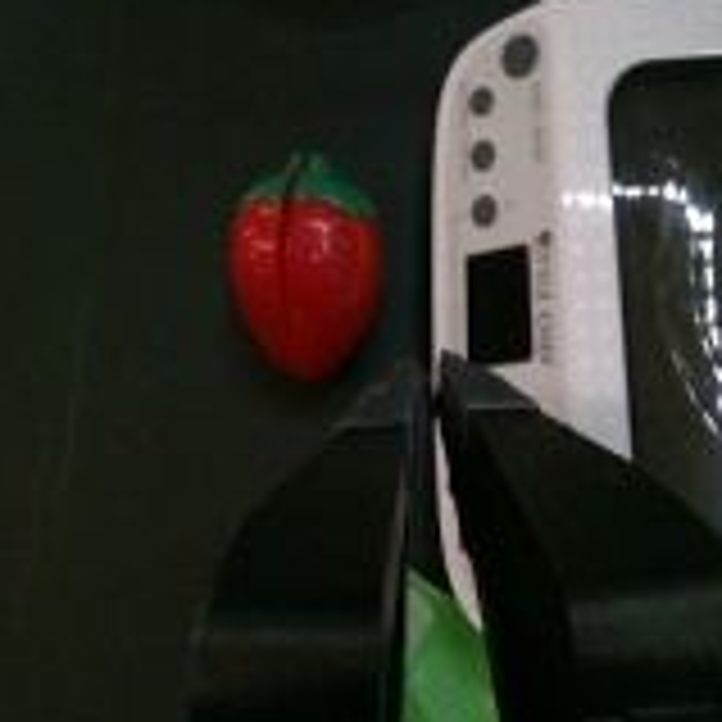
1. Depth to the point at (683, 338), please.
About 7.8 in.
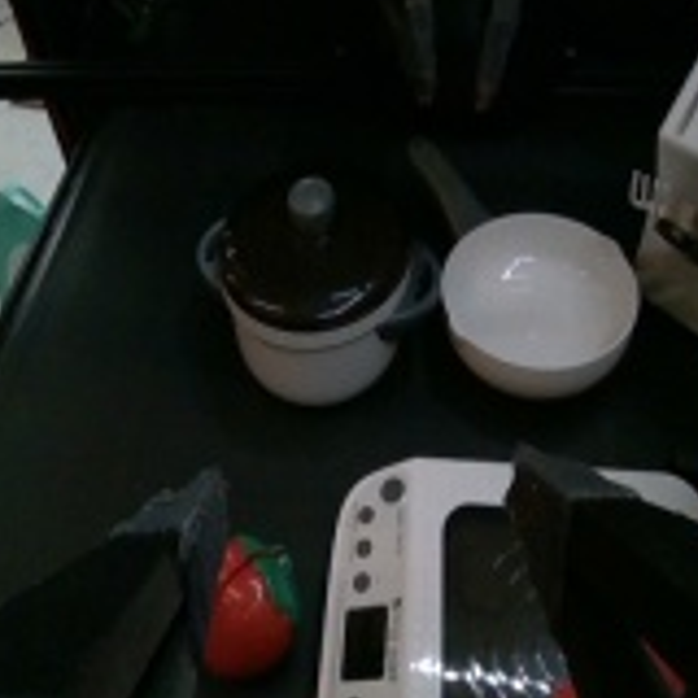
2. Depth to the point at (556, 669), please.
About 11.5 in.
